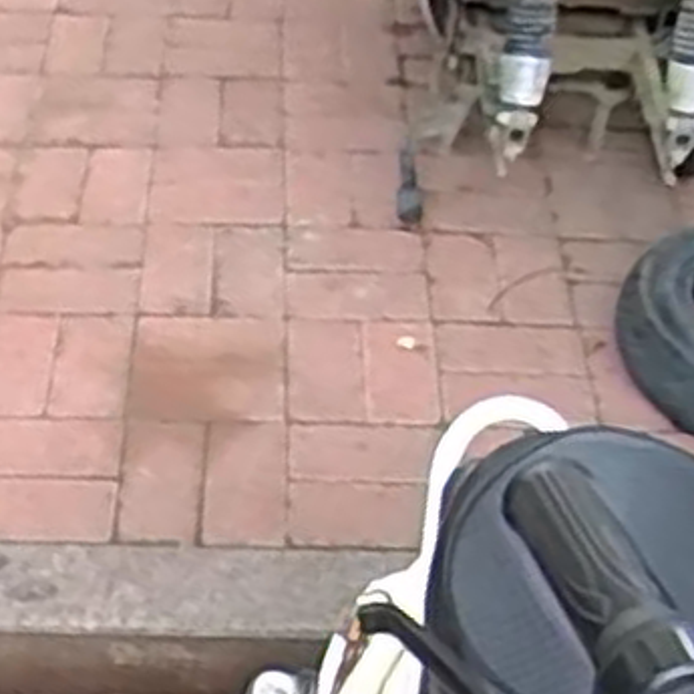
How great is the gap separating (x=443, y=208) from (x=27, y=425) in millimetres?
695

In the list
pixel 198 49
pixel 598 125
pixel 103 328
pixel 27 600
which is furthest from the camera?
pixel 198 49

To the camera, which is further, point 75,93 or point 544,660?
point 75,93

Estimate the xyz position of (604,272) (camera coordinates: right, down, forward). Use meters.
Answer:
(0.357, -0.102, 1.889)

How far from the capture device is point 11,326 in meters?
1.754

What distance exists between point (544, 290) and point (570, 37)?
339 millimetres

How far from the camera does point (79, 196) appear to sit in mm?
1926

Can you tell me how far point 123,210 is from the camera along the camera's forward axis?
1914 mm

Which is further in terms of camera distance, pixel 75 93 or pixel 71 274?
pixel 75 93

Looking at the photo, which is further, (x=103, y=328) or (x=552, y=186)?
(x=552, y=186)

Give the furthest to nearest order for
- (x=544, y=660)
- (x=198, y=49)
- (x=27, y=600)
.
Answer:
(x=198, y=49), (x=27, y=600), (x=544, y=660)

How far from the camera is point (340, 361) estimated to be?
5.703ft

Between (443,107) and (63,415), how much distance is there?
0.755 meters

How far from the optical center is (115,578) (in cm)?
148.1

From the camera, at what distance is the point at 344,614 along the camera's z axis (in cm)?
143.0

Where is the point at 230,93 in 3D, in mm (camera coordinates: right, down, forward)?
(-182, -392, 2122)

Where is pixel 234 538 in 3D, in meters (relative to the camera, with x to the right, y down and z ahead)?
(-0.129, 0.219, 1.531)

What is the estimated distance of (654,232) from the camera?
197.0 centimetres

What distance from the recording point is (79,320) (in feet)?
5.792

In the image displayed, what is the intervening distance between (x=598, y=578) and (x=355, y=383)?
1.241 m

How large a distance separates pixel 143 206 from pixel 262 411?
42.6cm

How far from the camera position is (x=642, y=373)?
1677 mm

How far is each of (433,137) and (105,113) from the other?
0.499 m
